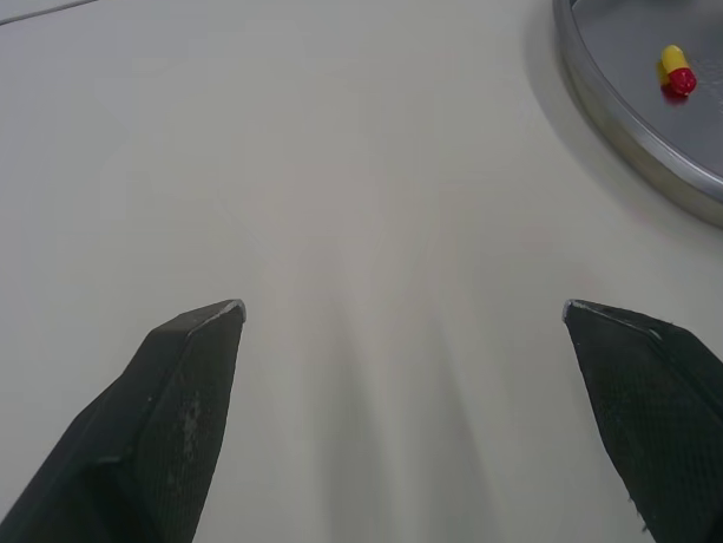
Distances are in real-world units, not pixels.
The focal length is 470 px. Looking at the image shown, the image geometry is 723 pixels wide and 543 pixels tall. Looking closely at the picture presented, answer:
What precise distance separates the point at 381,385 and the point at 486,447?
0.037 metres

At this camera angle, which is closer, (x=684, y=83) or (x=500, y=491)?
(x=500, y=491)

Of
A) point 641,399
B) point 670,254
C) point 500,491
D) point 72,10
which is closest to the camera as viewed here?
point 641,399

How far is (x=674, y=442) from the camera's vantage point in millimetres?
66

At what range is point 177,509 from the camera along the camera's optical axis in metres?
0.065

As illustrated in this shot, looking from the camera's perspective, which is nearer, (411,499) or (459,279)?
(411,499)

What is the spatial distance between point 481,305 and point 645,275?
5.5 cm

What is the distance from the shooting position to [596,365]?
0.089 metres

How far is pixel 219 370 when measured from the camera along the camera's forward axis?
0.281ft

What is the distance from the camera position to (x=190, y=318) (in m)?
0.084

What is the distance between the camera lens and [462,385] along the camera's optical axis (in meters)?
0.146

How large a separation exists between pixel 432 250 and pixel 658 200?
0.277 ft

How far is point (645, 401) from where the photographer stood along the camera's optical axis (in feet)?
0.237

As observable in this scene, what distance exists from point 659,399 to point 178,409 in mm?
71

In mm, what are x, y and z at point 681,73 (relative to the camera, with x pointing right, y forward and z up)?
(131, 187, 81)

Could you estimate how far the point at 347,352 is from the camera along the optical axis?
0.157m

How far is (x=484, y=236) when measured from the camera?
0.557ft

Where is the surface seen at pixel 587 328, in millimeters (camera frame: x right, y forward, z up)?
(46, 93, -12)

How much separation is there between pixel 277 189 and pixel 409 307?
76 millimetres

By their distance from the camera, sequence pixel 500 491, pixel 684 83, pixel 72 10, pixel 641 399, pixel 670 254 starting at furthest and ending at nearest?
pixel 72 10 → pixel 684 83 → pixel 670 254 → pixel 500 491 → pixel 641 399

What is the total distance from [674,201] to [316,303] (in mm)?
133

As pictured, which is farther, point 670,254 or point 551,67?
point 551,67

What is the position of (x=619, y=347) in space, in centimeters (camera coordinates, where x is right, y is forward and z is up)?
(4.5, 8.1, -1.3)
